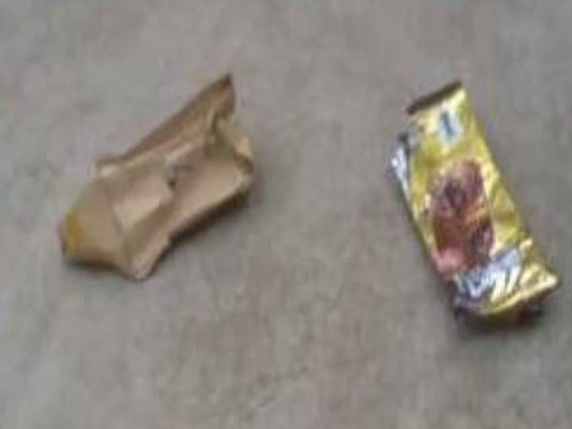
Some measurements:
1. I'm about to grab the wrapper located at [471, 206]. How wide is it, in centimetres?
Roughly 7.6 centimetres.
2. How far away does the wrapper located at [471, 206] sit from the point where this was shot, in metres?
Roughly 0.593 metres.
